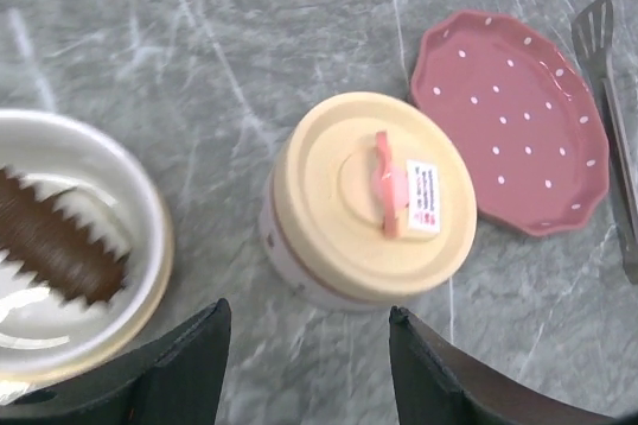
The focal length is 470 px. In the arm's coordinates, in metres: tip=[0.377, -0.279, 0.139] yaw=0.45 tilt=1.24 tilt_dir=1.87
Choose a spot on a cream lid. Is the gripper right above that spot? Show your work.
Cream lid: at (330, 173)
Where the gripper would land: (229, 356)
Gap right in the picture ≈ 0.031 m
Gap up in the picture ≈ 0.088 m
Picture right, in the arm's axes = (cos(yaw), sin(yaw)) = (cos(0.45), sin(0.45)) = (0.900, 0.435)
Picture up, in the arm's axes = (-sin(yaw), cos(yaw)) = (-0.435, 0.900)
Move = gap right * picture right + gap up * picture up = 0.031 * (0.900, 0.435) + 0.088 * (-0.435, 0.900) = (-0.010, 0.093) m
Goal = tip + move = (0.377, -0.279) + (-0.010, 0.093) = (0.367, -0.186) m
Distance to move = sqrt((-0.010)^2 + 0.093^2) = 0.094 m
Lined up (within 0.02 m)? 0.094 >= 0.02, so no
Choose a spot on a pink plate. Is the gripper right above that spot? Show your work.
Pink plate: at (498, 87)
Where the gripper would land: (229, 356)
Gap right in the picture ≈ 0.201 m
Gap up in the picture ≈ 0.230 m
Picture right, in the arm's axes = (cos(yaw), sin(yaw)) = (cos(0.45), sin(0.45)) = (0.900, 0.435)
Picture up, in the arm's axes = (-sin(yaw), cos(yaw)) = (-0.435, 0.900)
Move = gap right * picture right + gap up * picture up = 0.201 * (0.900, 0.435) + 0.230 * (-0.435, 0.900) = (0.081, 0.294) m
Goal = tip + move = (0.377, -0.279) + (0.081, 0.294) = (0.458, 0.015) m
Distance to move = sqrt(0.081^2 + 0.294^2) = 0.305 m
Lined up (within 0.02 m)? 0.305 >= 0.02, so no
